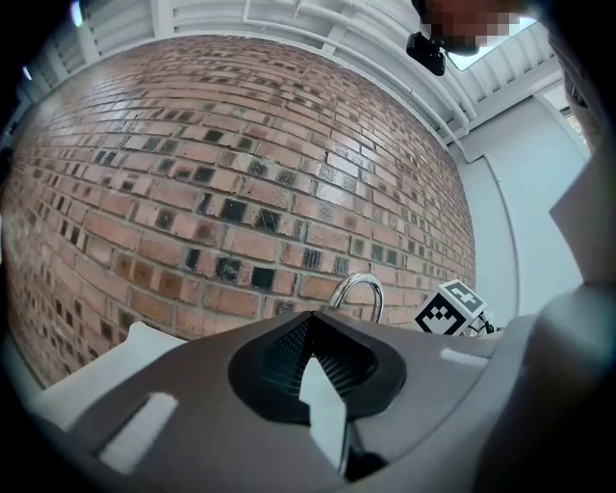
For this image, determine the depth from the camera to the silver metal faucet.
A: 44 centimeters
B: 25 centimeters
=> B
